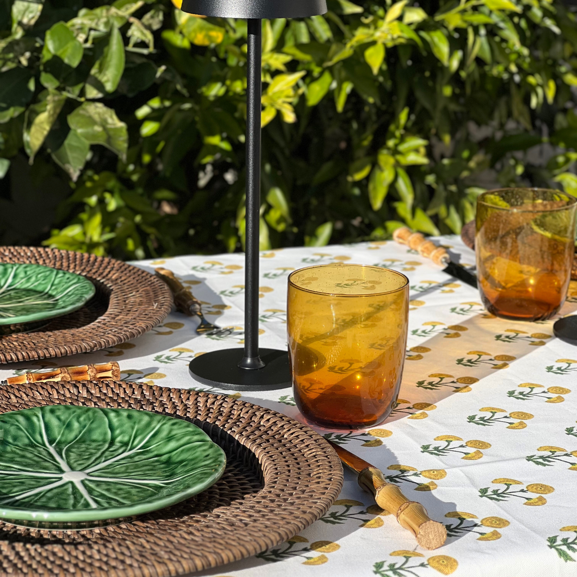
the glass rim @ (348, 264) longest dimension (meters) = 0.08
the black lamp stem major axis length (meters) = 0.27
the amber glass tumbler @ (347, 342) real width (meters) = 0.08
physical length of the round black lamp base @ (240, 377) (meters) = 0.08
